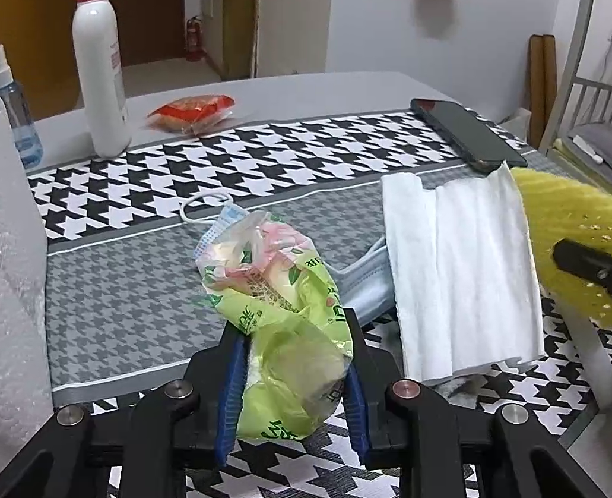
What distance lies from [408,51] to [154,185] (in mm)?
1444

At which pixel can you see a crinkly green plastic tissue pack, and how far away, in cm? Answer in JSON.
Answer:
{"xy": [282, 335], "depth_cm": 9.5}

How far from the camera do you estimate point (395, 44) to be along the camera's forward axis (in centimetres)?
130.3

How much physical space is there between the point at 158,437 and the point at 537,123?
2.40 m

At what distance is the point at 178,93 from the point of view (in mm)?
418

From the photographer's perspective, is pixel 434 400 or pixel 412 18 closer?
pixel 434 400

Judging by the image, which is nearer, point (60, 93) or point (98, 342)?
point (98, 342)

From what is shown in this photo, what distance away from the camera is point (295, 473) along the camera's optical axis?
0.13 m

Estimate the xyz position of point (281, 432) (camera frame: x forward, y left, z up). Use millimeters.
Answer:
(93, 6, -52)

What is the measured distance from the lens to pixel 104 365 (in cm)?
15.5

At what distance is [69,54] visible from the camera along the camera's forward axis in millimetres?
2078

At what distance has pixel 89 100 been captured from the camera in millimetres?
253

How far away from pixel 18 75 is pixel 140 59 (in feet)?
7.57

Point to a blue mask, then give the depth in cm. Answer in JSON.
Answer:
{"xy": [365, 287], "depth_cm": 17.4}

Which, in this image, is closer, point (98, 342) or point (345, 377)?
point (345, 377)

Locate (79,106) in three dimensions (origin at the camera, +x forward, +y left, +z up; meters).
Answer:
(2.267, 1.747, 1.080)

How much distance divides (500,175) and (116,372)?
0.763 feet

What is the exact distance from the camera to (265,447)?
0.14 meters

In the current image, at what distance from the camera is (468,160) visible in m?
0.33
